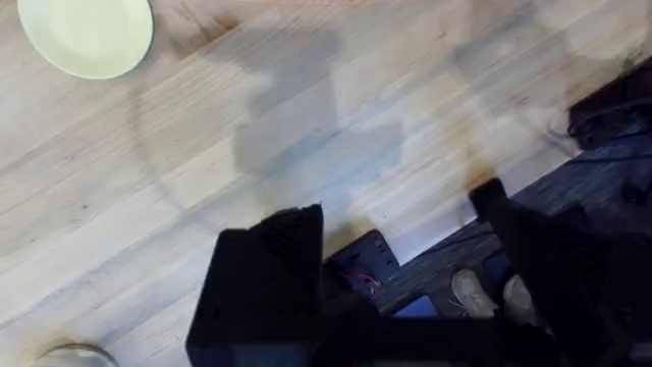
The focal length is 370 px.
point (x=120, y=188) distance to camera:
41.0 centimetres
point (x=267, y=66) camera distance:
40.4 centimetres
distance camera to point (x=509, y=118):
47.8 centimetres
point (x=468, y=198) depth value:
50.0 centimetres
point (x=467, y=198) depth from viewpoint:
49.9 centimetres
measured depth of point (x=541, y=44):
45.7 centimetres
